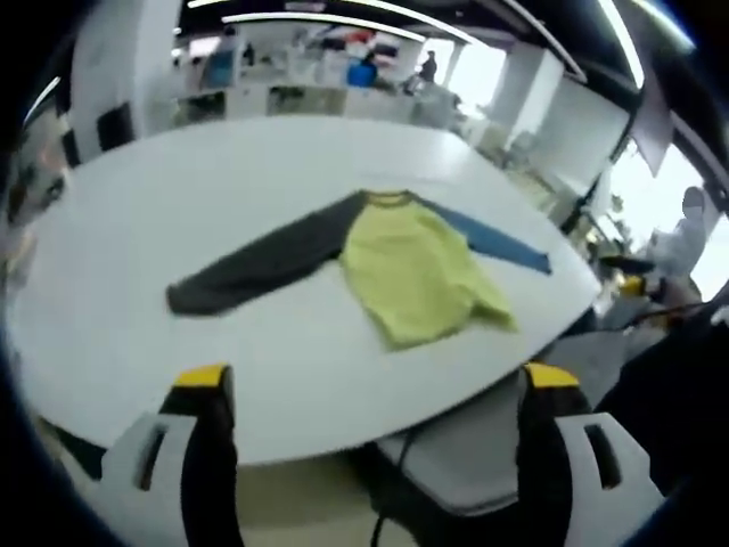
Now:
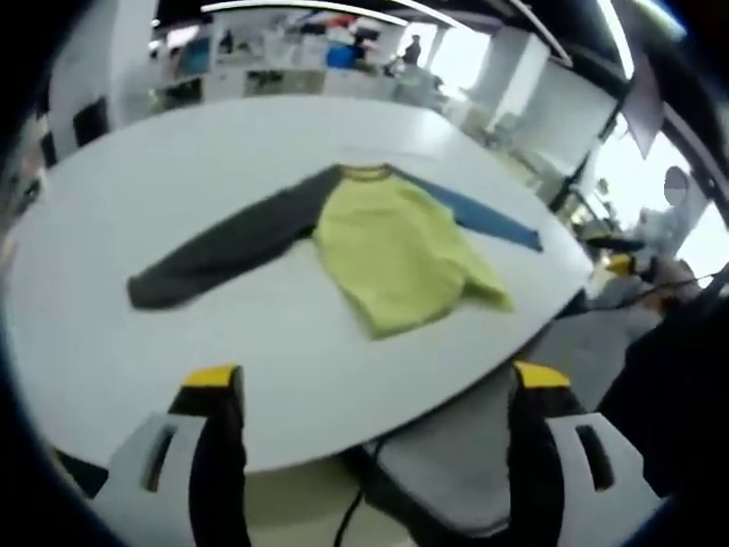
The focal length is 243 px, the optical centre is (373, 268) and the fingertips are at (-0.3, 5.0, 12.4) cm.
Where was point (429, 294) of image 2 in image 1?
[442, 315]
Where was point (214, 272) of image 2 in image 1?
[249, 288]
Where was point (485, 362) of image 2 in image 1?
[490, 376]
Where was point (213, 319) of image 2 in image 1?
[248, 329]
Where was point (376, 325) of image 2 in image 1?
[394, 339]
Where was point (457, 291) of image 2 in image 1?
[466, 312]
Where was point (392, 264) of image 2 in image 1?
[410, 287]
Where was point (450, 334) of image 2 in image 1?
[459, 350]
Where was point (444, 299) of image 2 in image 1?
[455, 319]
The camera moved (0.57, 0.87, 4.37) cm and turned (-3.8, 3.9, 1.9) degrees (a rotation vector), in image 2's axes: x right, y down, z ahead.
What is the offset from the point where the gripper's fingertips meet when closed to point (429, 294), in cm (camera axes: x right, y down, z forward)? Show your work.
In image 1: (442, 315)
Lens distortion: small
Without the rotation = (442, 315) rotated by (3.8, -3.9, -1.9) degrees = (425, 296)
Parallax in x = 425 - 429 = -4 px, too small to triangulate
Depth by eye ≈ 34.4 cm
Right of the camera ≈ 8.1 cm
Down from the camera ≈ 3.8 cm
From the fingertips = (right, down, depth) - fingertips = (8.1, 3.8, 34.4) - (-0.3, 5.0, 12.4) = (8.4, -1.2, 22.0) cm
Would closing now pinch that exact spot? no
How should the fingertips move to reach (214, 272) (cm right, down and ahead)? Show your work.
In image 1: (249, 288)
Lens distortion: too large to triangulate
Depth by eye ≈ 27.6 cm
Right of the camera ≈ -21.4 cm
Down from the camera ≈ 0.6 cm
From the fingertips = (right, down, depth) - fingertips = (-21.4, 0.6, 27.6) - (-0.3, 5.0, 12.4) = (-21.1, -4.4, 15.2) cm
Would closing now pinch that exact spot? no
